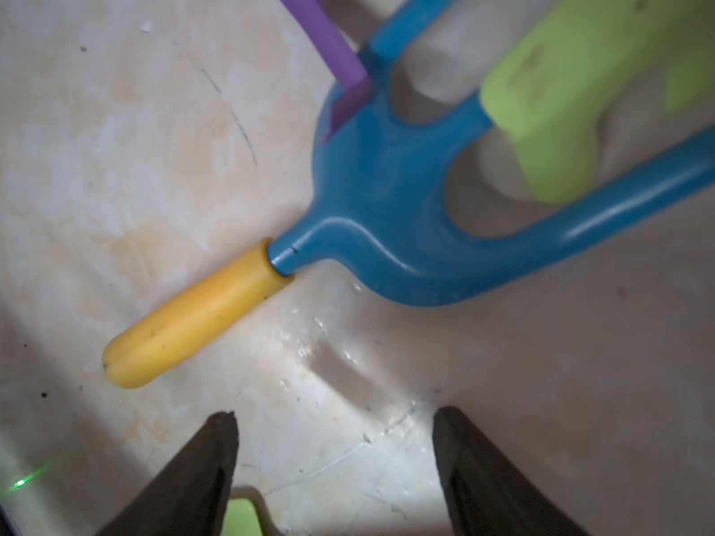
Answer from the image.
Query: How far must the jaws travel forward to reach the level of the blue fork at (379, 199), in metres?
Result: Approximately 0.021 m.
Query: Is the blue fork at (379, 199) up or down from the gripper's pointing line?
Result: It's up.
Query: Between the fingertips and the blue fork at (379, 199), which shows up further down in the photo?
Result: In the photo, the fingertips appear further down.
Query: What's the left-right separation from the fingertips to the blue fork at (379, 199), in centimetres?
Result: For the blue fork at (379, 199): 1.2 cm right.
